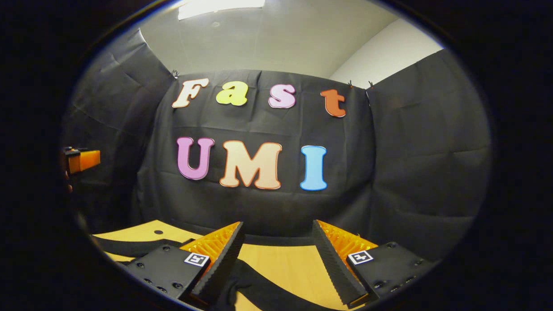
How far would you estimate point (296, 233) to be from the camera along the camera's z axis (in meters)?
0.783

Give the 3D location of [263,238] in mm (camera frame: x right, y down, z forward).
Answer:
(-79, 570, 770)

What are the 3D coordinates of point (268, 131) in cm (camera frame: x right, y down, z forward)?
(-4.5, -16.5, 89.1)

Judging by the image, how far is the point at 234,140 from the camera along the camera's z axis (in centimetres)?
86.7

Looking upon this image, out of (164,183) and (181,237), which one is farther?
(164,183)

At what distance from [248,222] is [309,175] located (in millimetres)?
478

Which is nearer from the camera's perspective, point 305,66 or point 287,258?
point 287,258

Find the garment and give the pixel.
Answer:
(264, 299)

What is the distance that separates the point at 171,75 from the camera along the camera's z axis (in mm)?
866

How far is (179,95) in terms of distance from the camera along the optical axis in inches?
35.71

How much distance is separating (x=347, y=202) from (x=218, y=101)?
1144 millimetres

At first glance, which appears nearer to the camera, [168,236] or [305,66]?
[168,236]

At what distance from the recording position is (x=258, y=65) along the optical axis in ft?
6.540

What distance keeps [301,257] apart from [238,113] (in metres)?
0.998

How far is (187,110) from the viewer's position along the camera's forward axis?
2.922 ft

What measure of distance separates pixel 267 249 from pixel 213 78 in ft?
4.526

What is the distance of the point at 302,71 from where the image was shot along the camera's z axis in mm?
2099

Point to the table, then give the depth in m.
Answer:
(287, 261), 0.468 m

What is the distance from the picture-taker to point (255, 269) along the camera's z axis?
1.296 ft
